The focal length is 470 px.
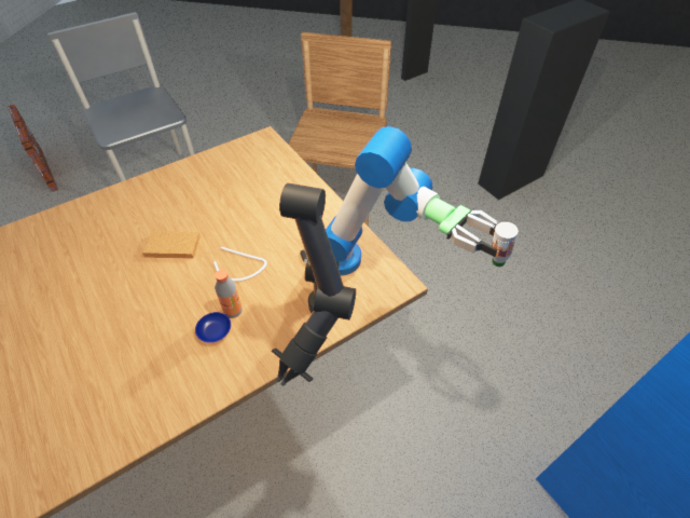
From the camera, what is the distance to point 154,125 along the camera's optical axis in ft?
7.864

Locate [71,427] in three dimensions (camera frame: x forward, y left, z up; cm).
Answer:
(107.2, 61.8, -38.2)

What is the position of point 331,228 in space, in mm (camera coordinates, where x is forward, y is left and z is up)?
(1272, 36, 82)

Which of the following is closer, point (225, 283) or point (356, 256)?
point (225, 283)

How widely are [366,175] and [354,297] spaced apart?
0.274m

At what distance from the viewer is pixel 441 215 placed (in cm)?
111.4

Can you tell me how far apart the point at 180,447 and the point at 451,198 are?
6.120ft

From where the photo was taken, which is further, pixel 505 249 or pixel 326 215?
pixel 326 215

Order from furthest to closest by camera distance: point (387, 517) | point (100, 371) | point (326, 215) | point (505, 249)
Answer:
point (387, 517) → point (326, 215) → point (100, 371) → point (505, 249)

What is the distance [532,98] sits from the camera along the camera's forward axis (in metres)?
2.203

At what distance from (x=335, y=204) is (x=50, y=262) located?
0.866 meters

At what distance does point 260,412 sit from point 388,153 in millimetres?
1321

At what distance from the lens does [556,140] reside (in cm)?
262.5

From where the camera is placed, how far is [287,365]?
0.932 meters

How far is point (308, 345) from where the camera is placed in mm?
926

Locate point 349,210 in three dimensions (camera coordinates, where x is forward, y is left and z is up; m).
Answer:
(1.160, -0.012, 0.117)

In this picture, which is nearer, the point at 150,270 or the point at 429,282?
the point at 150,270

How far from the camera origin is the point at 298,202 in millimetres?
852

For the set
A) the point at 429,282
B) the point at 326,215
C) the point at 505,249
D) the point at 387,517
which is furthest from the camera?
the point at 429,282

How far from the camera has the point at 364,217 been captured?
3.875 feet

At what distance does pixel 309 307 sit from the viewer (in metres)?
1.244

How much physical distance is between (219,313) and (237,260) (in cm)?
19.8

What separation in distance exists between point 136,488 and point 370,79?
78.61 inches
